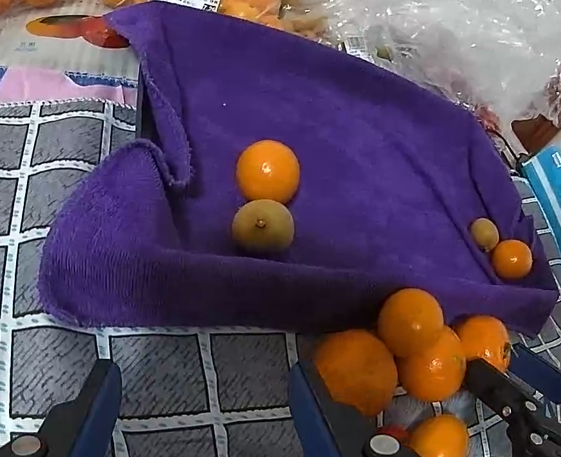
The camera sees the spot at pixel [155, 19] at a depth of 21.9 centimetres.
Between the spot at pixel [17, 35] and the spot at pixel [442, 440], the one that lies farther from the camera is the spot at pixel [17, 35].
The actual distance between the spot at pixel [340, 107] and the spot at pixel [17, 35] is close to 25.0 centimetres.
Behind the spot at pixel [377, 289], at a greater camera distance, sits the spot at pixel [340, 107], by 13.6 centimetres.
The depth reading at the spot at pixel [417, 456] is 7.2 centimetres.
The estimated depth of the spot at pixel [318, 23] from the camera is 31.8 centimetres.
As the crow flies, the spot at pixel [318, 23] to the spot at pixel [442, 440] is 32.2 centimetres.
